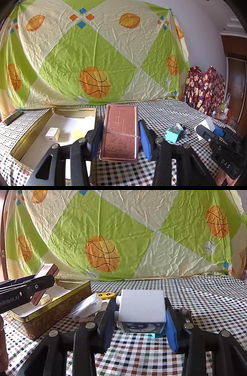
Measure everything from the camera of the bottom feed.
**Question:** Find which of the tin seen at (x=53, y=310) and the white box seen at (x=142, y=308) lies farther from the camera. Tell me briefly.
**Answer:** My answer is the tin.

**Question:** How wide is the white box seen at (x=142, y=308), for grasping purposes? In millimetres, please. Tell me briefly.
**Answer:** It measures about 38 mm.

